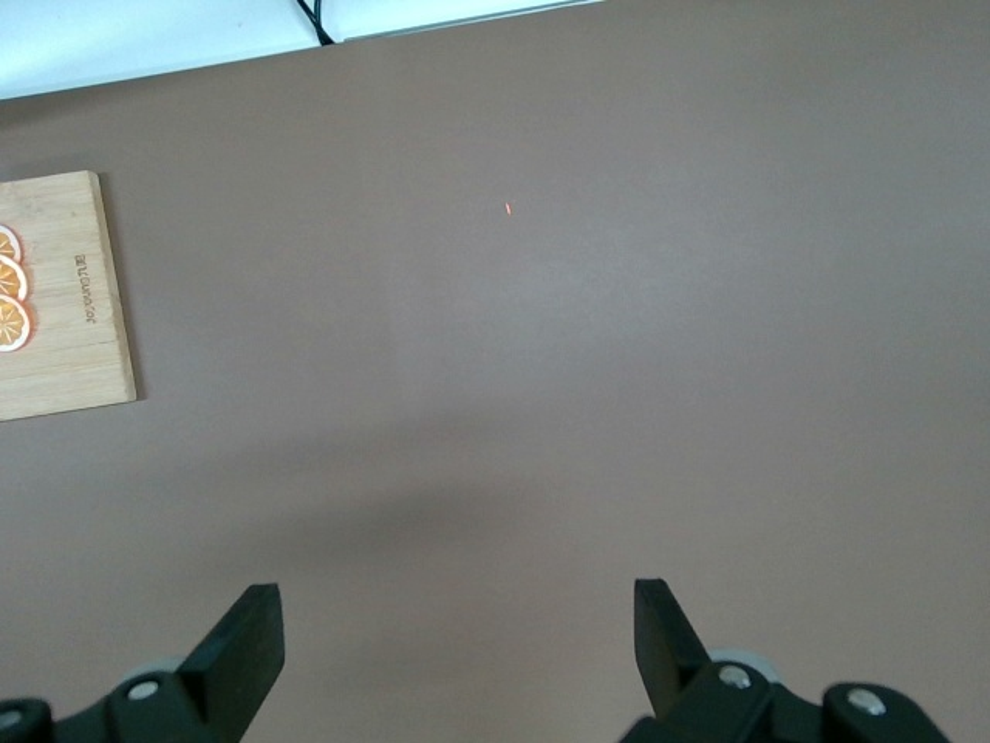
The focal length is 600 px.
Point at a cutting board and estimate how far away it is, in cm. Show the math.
Location: (64, 339)
Edges: (34, 178), (68, 409)
Span in the image = √((68 - 34)² + (409 - 178)²) = 233 px
Real span ≈ 23.6 cm
Distance from the camera = focal length × real span / span in the image = 600 × 23.6 / 233 = 60.8 cm
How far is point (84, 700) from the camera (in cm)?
63.8
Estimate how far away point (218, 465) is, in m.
0.63
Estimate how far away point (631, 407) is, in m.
0.62
